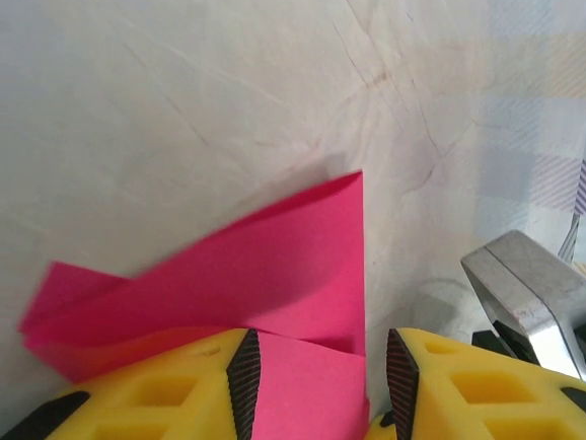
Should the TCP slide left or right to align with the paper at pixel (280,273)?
Pretty sure it's left.
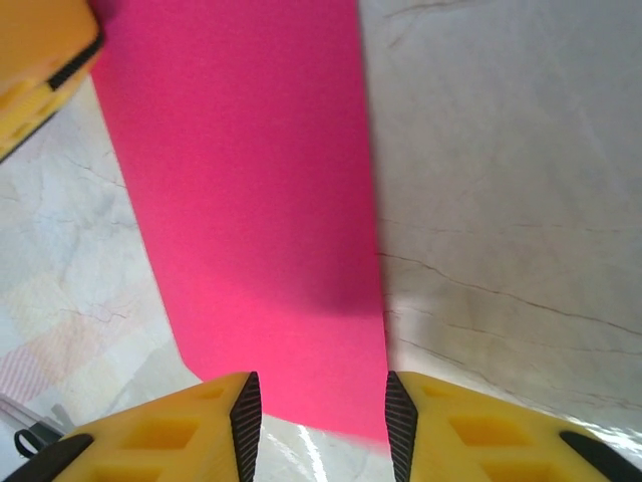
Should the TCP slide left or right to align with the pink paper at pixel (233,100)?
Pretty sure it's left.
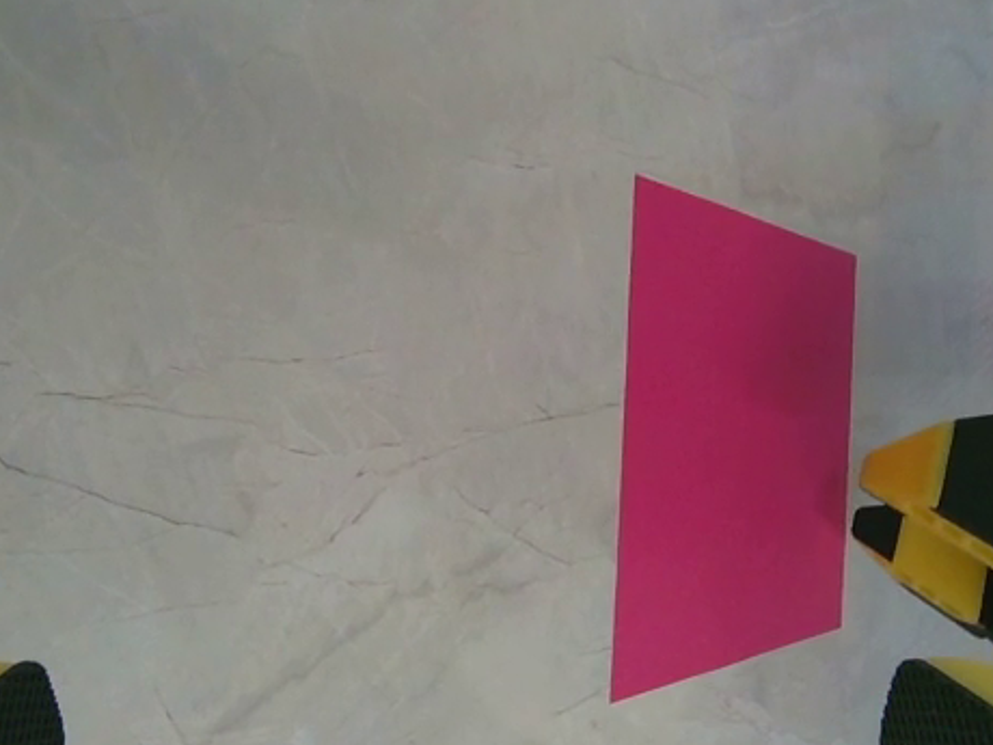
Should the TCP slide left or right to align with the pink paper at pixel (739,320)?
Pretty sure it's right.
